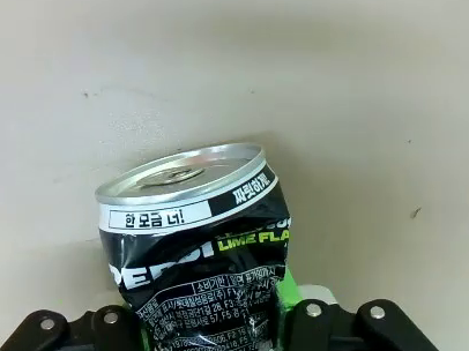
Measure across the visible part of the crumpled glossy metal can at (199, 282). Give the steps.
Real size ≈ 4.7 cm
Endpoints: (125, 302), (287, 259)
Size in the image = √((287 − 125)² + (302 − 259)²) = 168 px
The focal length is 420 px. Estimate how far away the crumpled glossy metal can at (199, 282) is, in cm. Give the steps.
Distance from the camera = focal length × real size ÷ size in the image = 420 × 4.7 ÷ 168 = 11.8 cm
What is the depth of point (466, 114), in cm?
15.2
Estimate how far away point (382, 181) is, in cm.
15.7
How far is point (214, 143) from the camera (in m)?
0.156
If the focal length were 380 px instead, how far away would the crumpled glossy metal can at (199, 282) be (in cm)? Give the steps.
Distance from the camera = focal length × real size ÷ size in the image = 380 × 4.7 ÷ 168 = 10.6 cm
